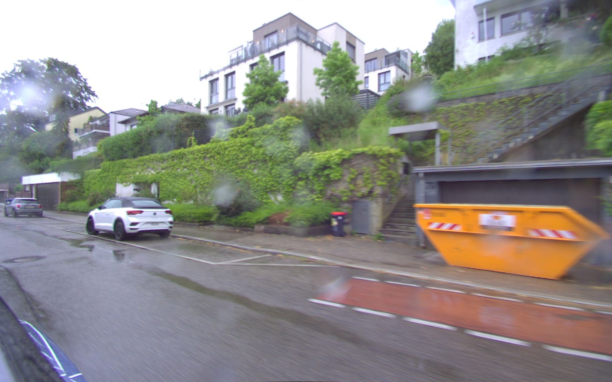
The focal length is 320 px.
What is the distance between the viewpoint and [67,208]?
2788cm

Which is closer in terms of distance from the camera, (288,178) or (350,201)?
(350,201)

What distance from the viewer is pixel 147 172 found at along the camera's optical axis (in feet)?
73.6

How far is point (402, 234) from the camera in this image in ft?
35.0

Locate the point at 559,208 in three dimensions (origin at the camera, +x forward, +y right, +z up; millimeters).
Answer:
(7658, 6216, -424)

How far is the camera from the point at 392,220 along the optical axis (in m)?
11.5

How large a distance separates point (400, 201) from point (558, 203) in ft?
16.2

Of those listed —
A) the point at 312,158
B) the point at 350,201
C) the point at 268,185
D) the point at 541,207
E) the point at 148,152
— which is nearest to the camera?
the point at 541,207

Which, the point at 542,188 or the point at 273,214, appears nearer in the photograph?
the point at 542,188

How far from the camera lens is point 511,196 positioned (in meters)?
8.87

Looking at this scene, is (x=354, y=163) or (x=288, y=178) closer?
(x=354, y=163)

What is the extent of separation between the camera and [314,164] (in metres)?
12.9

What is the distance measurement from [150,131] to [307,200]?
14.7 meters

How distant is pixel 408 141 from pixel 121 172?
21.8 m

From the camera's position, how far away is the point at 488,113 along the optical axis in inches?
579

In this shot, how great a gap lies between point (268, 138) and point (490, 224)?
9.89m

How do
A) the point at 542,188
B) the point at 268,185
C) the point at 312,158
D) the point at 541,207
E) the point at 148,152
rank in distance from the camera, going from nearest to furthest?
the point at 541,207
the point at 542,188
the point at 312,158
the point at 268,185
the point at 148,152

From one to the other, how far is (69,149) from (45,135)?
4280 millimetres

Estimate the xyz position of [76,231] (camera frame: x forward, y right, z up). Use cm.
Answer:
(1398, -988, -180)

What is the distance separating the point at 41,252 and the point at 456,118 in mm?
16854

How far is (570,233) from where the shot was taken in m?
6.13

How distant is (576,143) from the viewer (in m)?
12.7

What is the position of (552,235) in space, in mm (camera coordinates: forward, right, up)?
(6309, 4994, -881)
